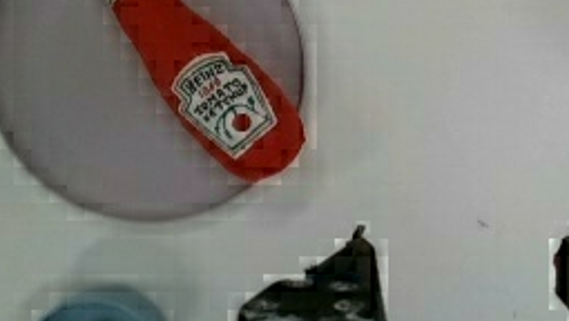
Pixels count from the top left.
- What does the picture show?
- A red Heinz tomato ketchup bottle lies on a round greyish plate on a white surface, with a blue rounded object and black parts along the bottom edge.
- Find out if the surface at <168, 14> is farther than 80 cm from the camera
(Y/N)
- N.
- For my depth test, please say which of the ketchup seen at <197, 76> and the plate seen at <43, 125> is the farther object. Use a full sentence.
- Seen from the camera, of the ketchup seen at <197, 76> and the plate seen at <43, 125> the further one is the plate.
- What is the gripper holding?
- Nothing that can be seen.
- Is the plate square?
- No, it's round.
